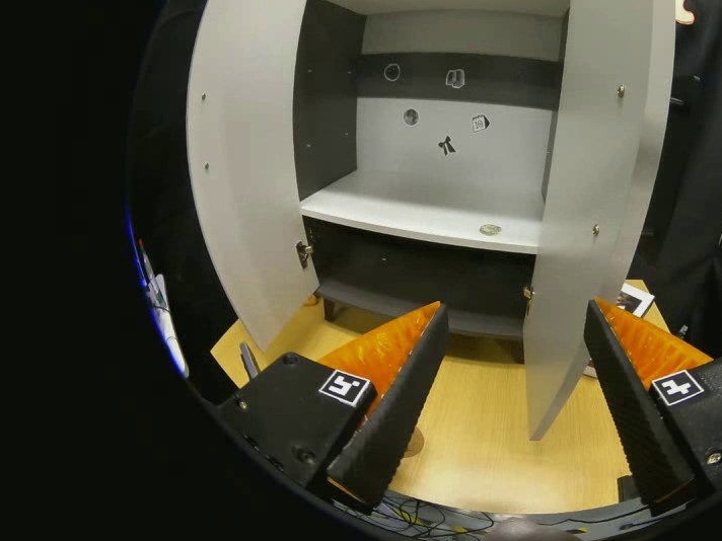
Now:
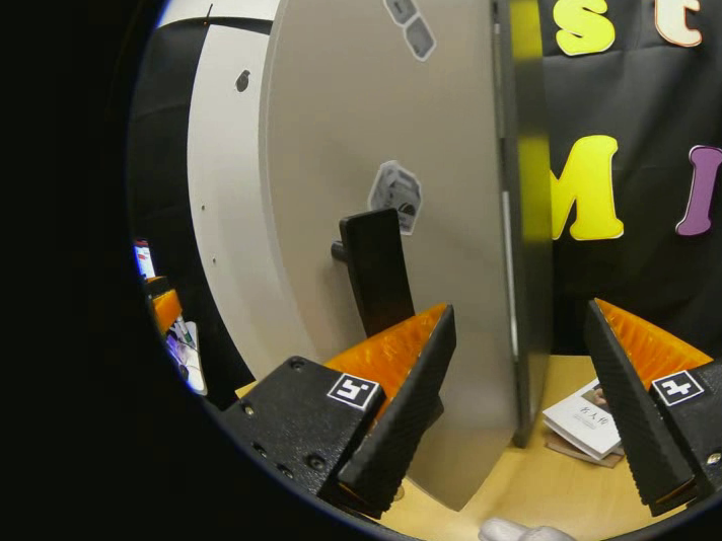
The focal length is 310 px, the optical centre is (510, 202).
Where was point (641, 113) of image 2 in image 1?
hidden
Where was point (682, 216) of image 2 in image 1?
hidden
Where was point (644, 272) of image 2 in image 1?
hidden
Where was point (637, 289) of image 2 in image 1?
hidden
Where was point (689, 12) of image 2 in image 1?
out of view
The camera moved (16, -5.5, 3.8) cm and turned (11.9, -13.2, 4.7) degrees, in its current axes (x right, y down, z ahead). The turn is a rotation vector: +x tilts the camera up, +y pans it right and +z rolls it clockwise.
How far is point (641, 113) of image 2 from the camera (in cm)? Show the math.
Same point in image 1: hidden, so can't triangulate
Depth ≈ 75.9 cm
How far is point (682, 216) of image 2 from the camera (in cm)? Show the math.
Same point in image 1: hidden, so can't triangulate
Depth ≈ 78.7 cm
